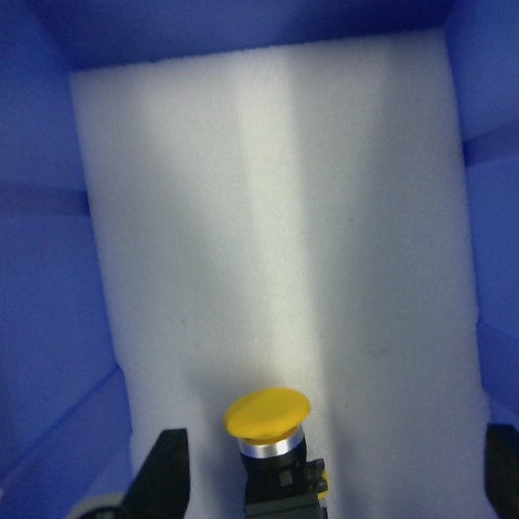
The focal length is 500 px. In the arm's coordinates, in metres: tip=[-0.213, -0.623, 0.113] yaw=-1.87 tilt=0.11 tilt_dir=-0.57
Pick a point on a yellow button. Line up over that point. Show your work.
Yellow button: at (266, 416)
Spot straight below the gripper: (318, 380)
Gap right in the image ≈ -0.024 m
Gap up in the image ≈ -0.010 m
Image right, in the arm's axes = (cos(yaw), sin(yaw)) = (cos(-1.87), sin(-1.87)) = (-0.295, -0.956)
Image up, in the arm's axes = (-sin(yaw), cos(yaw)) = (0.956, -0.295)
Move = gap right × image right + gap up × image up = -0.024 × (-0.295, -0.956) + (-0.010) × (0.956, -0.295) = (-0.002, 0.026) m
Target = tip + move = (-0.213, -0.623) + (-0.002, 0.026) = (-0.215, -0.597) m
Length of the move = √((-0.002)² + 0.026²) = 0.026 m
Already lined up (within 0.02 m)? 0.026 ≥ 0.02, so no
